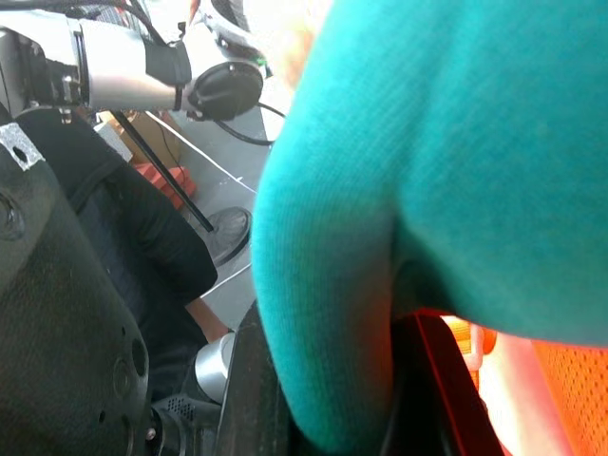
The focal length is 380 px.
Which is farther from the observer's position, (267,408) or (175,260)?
(175,260)

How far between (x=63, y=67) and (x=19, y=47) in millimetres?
27

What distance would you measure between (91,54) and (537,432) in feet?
1.277

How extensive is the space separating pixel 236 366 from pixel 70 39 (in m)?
0.287

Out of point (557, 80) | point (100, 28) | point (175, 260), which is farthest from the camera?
point (175, 260)

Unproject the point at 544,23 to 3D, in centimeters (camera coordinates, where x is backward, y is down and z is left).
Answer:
(-4.4, -2.5, -2.9)

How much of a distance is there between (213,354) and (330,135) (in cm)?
39.8

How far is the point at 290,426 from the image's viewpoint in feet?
0.180

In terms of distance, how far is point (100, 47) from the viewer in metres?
0.269

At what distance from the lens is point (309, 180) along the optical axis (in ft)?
0.171

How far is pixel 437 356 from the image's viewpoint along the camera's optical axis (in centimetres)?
6.3

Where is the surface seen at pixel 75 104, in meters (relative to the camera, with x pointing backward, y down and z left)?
(-0.274, -0.091, 0.165)

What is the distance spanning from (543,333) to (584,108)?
3.4 cm

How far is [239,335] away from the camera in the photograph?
0.068m

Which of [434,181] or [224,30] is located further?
[224,30]

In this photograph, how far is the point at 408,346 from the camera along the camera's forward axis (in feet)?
0.216

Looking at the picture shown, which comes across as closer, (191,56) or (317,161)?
(317,161)

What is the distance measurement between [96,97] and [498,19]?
30.4cm

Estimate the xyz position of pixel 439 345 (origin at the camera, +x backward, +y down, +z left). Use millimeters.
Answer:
(-65, 21, -25)

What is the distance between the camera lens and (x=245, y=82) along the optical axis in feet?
1.030

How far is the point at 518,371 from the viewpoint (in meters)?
0.255

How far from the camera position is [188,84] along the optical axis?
0.304 m

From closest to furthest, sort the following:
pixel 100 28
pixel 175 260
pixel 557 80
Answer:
1. pixel 557 80
2. pixel 100 28
3. pixel 175 260
